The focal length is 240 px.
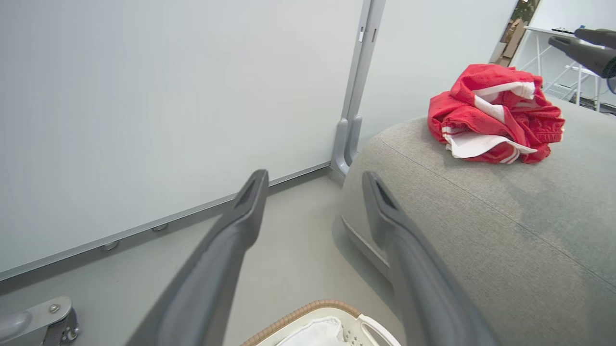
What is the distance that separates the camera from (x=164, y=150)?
47.2 centimetres

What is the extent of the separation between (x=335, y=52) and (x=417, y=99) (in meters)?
0.505

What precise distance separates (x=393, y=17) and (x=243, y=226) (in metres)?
0.767

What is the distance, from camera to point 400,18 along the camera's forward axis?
26.24 inches

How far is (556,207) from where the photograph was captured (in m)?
0.304

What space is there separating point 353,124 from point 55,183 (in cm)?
73.9

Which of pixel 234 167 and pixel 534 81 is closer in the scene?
pixel 534 81

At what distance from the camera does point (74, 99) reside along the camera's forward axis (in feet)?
1.136

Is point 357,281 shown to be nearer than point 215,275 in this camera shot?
No

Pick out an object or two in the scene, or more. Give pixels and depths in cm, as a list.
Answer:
- grey metal post (356, 86): 72.0 cm
- seat (481, 221): 32.7 cm

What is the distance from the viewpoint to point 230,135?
0.547 metres

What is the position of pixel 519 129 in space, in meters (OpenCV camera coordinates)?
(0.320, -0.053, 0.342)

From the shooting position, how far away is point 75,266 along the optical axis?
493mm

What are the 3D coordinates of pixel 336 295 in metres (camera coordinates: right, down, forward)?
(0.064, 0.293, 0.516)

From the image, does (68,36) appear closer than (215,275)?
No

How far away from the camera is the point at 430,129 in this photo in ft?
1.392

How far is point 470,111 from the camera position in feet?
1.173

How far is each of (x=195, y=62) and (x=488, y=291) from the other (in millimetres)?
603
